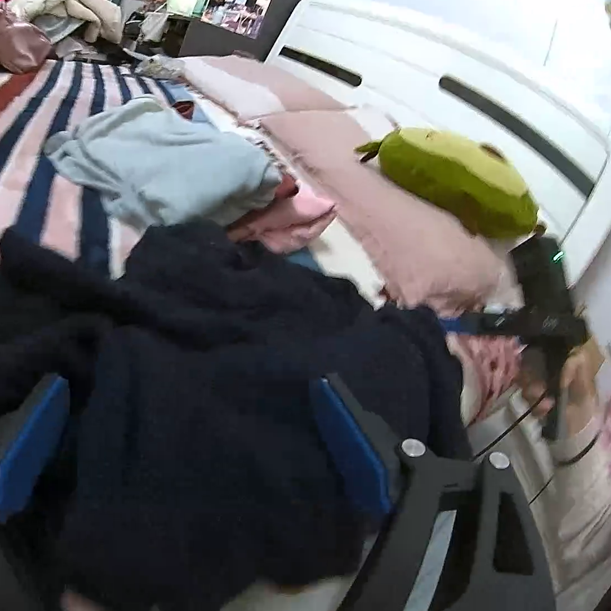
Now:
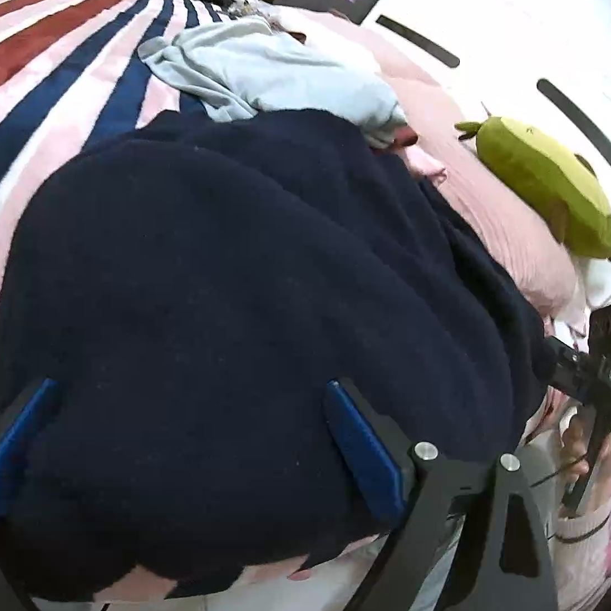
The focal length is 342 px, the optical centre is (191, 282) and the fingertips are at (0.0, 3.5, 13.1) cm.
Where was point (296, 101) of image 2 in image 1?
[174, 188]
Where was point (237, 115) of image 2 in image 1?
[127, 207]
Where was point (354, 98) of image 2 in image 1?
[226, 174]
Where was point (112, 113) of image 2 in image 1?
[21, 227]
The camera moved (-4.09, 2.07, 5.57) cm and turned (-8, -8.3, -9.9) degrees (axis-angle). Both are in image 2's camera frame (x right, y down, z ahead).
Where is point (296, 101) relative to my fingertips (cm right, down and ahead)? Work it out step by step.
Match in image 1: (174, 188)
Lens distortion: too large to triangulate
Depth ≈ 24.9 cm
Right of the camera ≈ 8.8 cm
Down from the camera ≈ -15.3 cm
Offset = (right, down, depth) - fingertips = (8.8, -15.3, 24.9) - (0.0, 3.5, 13.1) = (8.8, -18.8, 11.8) cm
Between the fingers? no
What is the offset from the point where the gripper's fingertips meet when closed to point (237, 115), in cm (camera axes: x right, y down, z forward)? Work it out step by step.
Match in image 1: (127, 207)
Lens distortion: too large to triangulate
Depth ≈ 28.5 cm
Right of the camera ≈ 4.2 cm
Down from the camera ≈ -15.4 cm
Offset = (right, down, depth) - fingertips = (4.2, -15.4, 28.5) - (0.0, 3.5, 13.1) = (4.2, -18.9, 15.4) cm
Between the fingers? no
